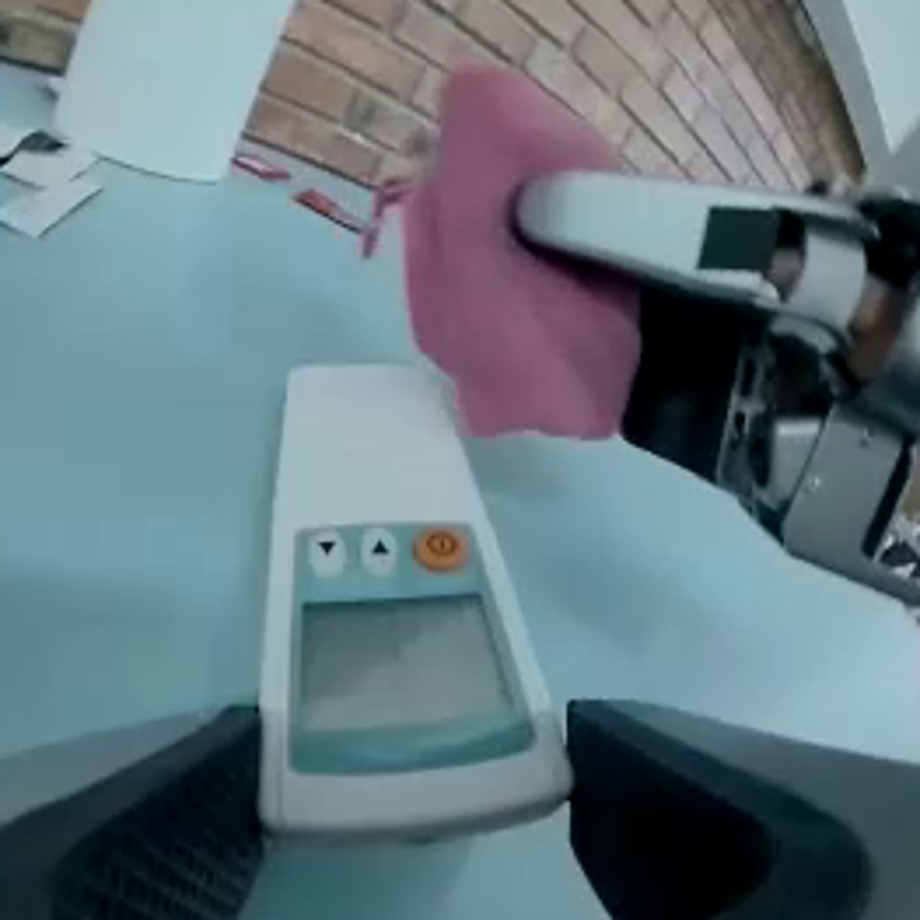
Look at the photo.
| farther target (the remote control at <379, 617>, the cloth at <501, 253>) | the cloth |
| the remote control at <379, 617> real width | 5.1 cm |
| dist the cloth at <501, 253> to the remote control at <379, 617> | 11.9 cm |
